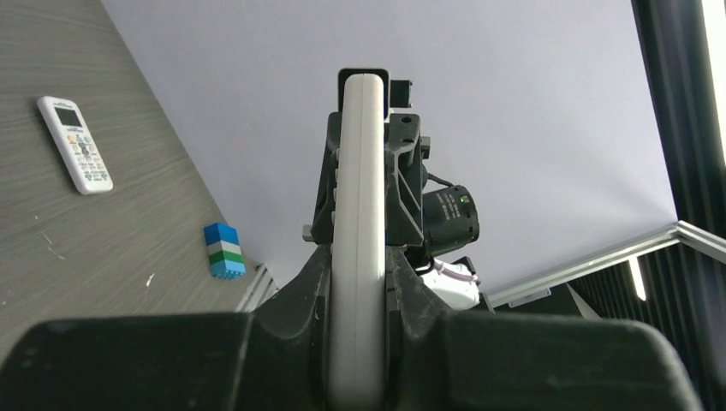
gripper aperture needed for the white remote? Roughly is fine.
=> 45 mm
Please tell me how long the white remote is. Roughly is fine.
=> 133 mm
